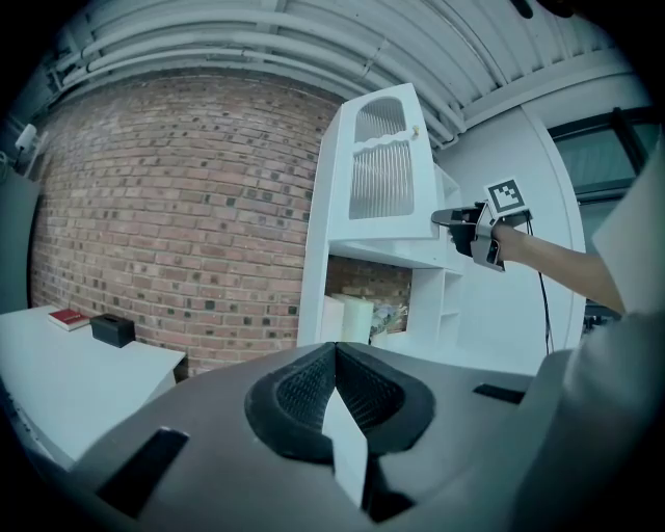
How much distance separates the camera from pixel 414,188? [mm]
about 357 millimetres
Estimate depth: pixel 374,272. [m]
about 0.932 metres
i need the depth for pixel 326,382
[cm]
about 9.2 centimetres
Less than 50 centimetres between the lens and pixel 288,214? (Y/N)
N
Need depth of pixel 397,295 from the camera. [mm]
about 1013 millimetres
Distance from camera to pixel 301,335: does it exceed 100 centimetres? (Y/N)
N
